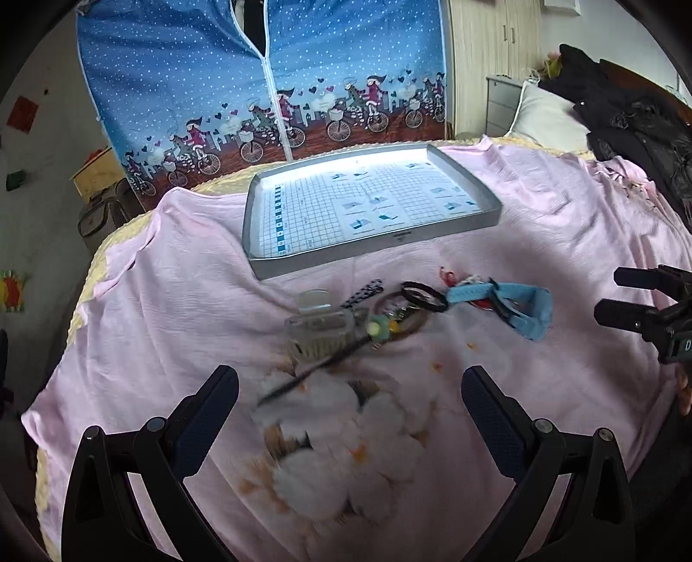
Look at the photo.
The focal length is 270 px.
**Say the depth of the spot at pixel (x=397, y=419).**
6.3 inches.

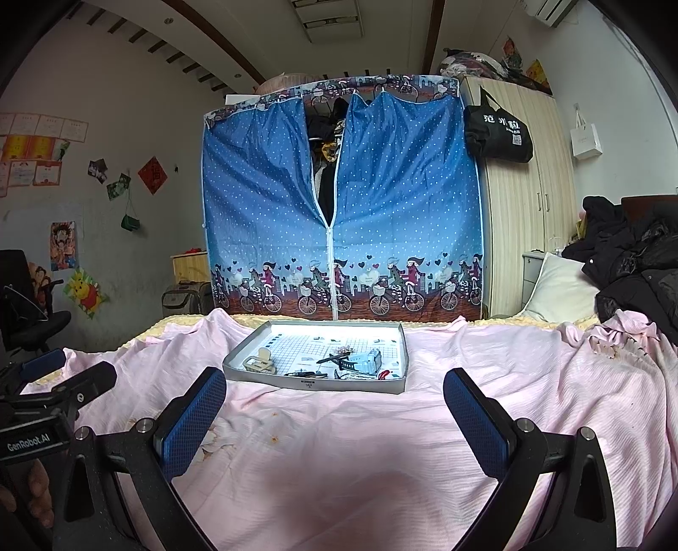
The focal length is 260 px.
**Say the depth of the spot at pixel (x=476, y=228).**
44.7 inches.

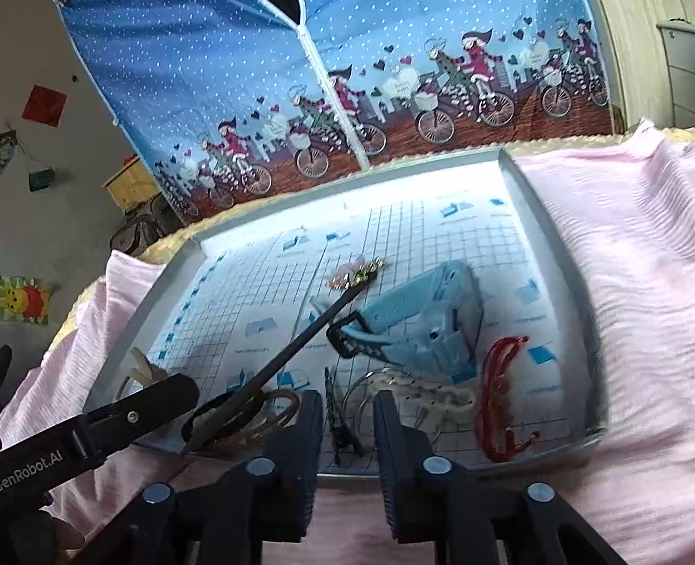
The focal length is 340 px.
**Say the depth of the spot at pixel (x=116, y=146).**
78.9 inches.

